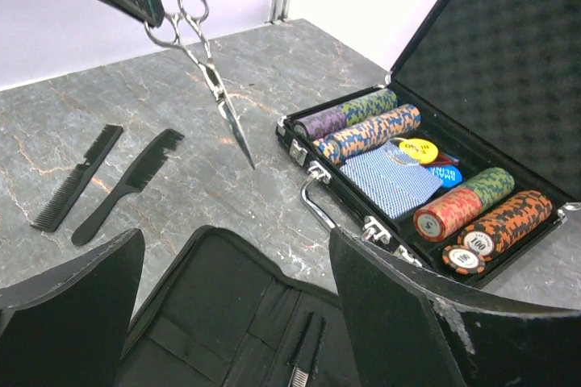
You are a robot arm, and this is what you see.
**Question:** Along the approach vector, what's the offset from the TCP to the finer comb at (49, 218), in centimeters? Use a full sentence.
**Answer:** Only counting the approach direction, the finer comb at (49, 218) is forward of the fingertip plane by 14.2 cm.

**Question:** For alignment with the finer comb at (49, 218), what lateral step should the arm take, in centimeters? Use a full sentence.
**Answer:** Centering the tool tip on the finer comb at (49, 218) calls for a sideways translation of 21.0 cm left.

